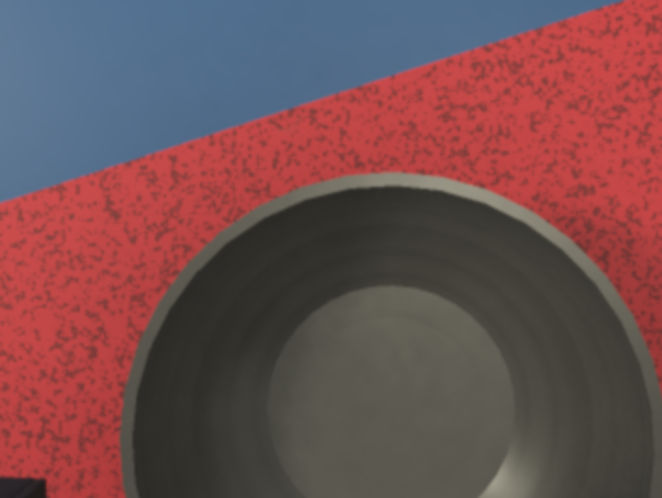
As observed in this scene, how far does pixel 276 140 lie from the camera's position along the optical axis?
9.14 inches

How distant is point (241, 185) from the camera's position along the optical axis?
0.234m

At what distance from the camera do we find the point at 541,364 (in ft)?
0.723

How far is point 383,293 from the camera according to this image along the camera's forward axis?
228 mm

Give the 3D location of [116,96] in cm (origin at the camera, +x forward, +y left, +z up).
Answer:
(23.5, 5.9, 4.3)

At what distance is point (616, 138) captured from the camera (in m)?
0.225

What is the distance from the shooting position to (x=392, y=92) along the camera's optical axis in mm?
229

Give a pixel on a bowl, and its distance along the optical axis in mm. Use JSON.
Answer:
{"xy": [392, 428], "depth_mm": 230}

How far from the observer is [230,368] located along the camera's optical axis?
8.83 inches

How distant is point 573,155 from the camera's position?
0.226 metres
